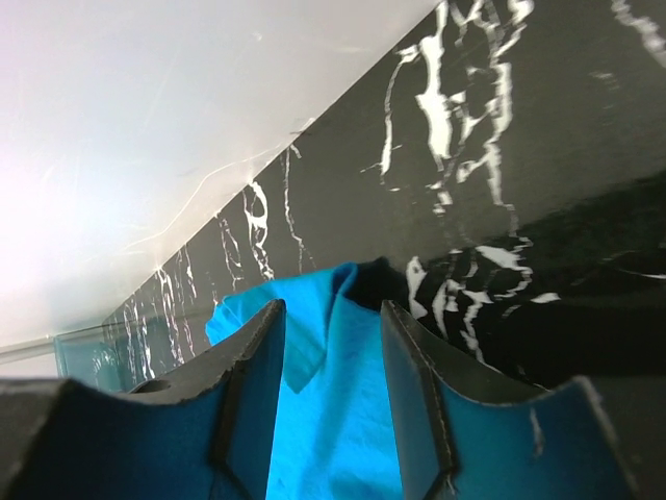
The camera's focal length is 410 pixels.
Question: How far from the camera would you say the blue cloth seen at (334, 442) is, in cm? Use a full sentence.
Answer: The depth at the blue cloth seen at (334, 442) is 18.1 cm.

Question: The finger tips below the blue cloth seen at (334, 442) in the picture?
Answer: No.

